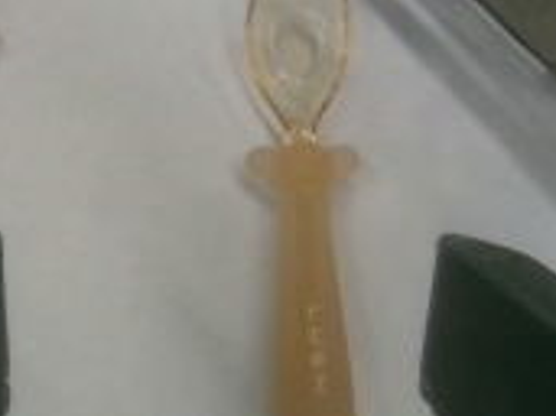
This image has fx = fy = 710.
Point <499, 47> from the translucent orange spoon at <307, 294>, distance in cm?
9
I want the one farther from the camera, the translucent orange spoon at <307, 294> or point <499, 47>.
point <499, 47>
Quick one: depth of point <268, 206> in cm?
18
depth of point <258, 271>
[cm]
18
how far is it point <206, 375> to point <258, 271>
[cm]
3
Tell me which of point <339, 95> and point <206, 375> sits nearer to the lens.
point <206, 375>
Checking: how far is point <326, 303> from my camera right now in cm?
16
